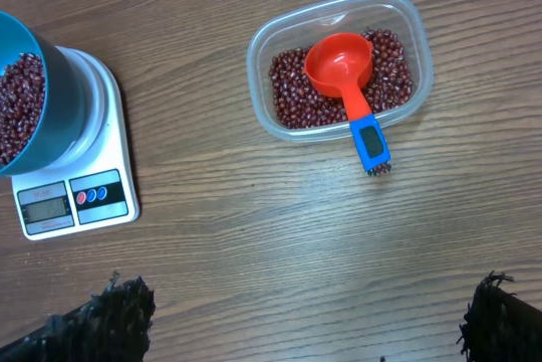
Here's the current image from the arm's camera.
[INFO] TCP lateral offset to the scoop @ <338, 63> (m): right 0.023
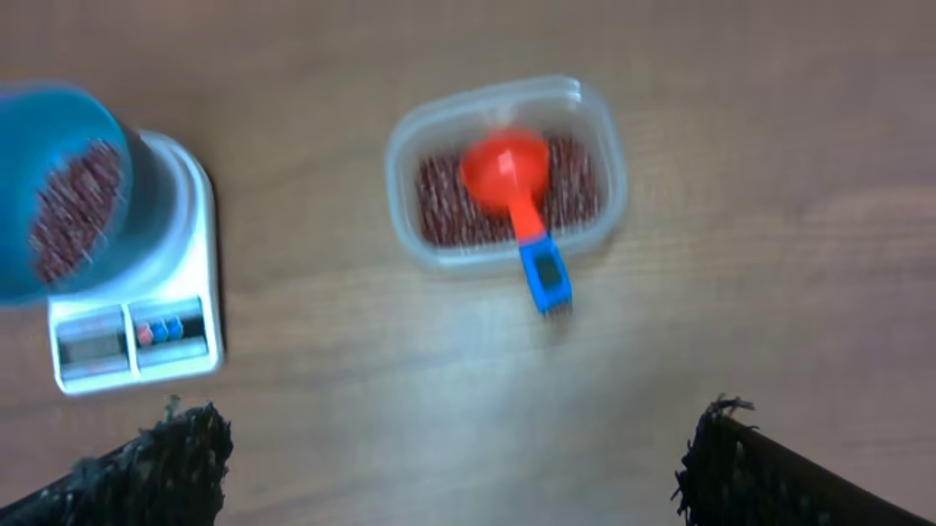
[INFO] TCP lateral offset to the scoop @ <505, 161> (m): right 0.029
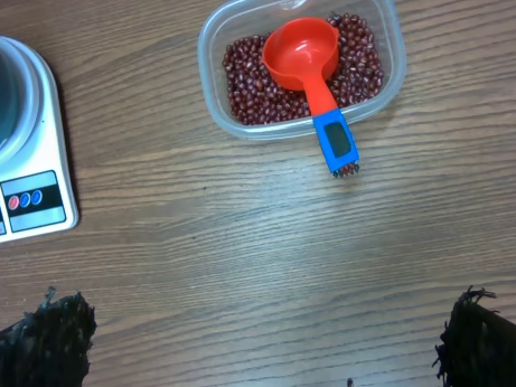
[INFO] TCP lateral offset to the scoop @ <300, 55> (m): right 0.023
